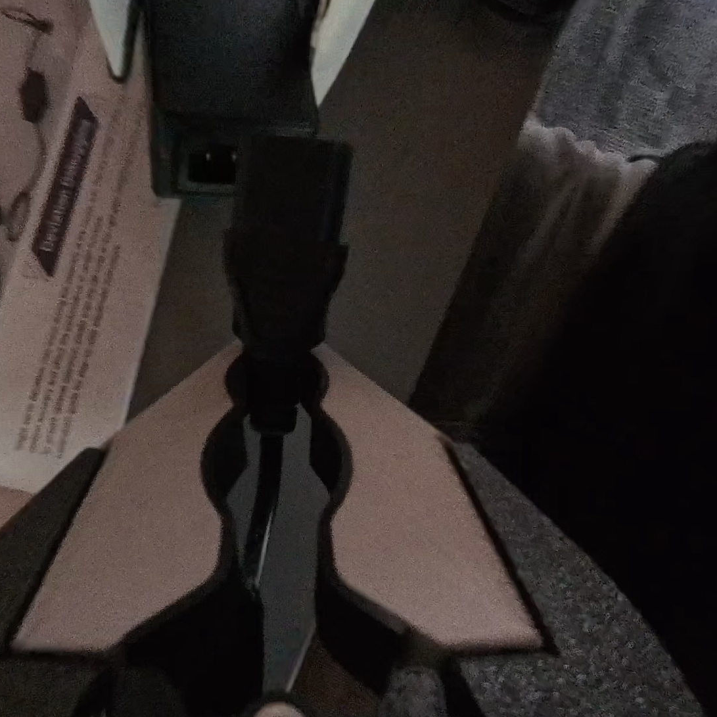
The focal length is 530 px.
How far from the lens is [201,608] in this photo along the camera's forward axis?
0.210 ft

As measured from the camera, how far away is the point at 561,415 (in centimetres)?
26.8

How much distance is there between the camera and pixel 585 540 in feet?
0.740

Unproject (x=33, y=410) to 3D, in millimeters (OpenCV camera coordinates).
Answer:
(-105, 17, 156)

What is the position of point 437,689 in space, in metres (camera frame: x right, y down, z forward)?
(0.008, 0.037, 0.058)

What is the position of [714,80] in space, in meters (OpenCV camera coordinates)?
(0.696, -0.548, 1.218)

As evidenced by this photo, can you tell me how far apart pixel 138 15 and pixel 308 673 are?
0.653 ft

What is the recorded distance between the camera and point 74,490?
0.256 ft

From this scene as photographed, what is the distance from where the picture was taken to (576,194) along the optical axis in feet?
1.158

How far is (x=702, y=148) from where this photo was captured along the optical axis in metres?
0.365

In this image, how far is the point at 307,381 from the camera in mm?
125

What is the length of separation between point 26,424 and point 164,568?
4.68 inches

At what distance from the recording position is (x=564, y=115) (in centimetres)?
112.8

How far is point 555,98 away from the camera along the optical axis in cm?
113.3
